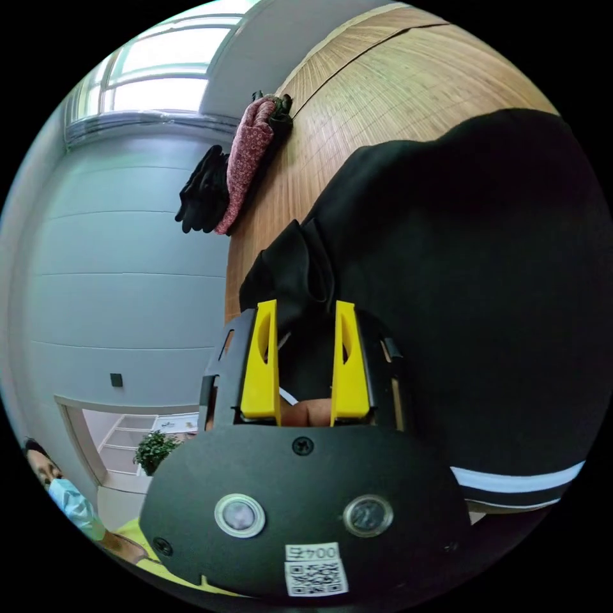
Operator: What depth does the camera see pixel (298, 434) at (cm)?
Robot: approximately 4.8cm
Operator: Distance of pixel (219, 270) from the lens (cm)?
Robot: approximately 153.4cm
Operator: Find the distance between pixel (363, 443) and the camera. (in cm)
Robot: approximately 4.5cm
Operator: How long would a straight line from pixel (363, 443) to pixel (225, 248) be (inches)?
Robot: approximately 73.1in
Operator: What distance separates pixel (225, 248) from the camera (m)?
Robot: approximately 1.572m
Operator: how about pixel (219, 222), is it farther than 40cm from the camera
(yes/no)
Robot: yes
